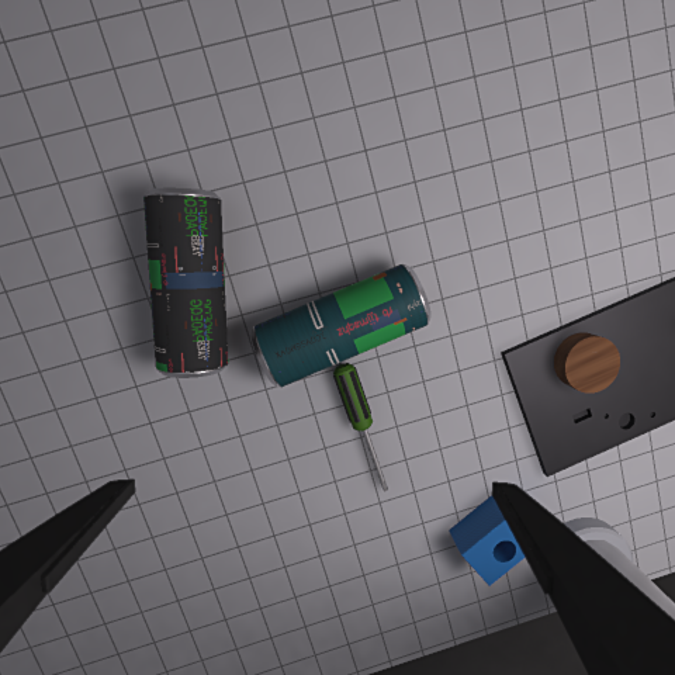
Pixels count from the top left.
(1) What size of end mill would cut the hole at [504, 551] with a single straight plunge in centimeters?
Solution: About 2.1cm
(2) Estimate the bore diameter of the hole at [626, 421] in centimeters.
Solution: About 1.6cm
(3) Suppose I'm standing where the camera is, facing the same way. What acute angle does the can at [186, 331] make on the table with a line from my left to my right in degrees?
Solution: About 90 deg
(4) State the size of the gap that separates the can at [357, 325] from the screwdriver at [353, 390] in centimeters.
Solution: About 1.0cm
